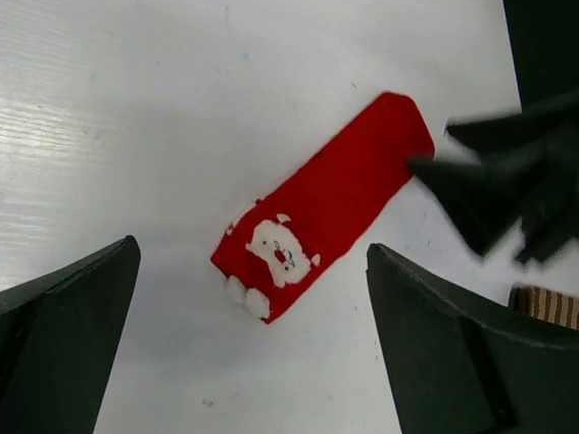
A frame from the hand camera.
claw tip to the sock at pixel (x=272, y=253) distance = 176 millimetres
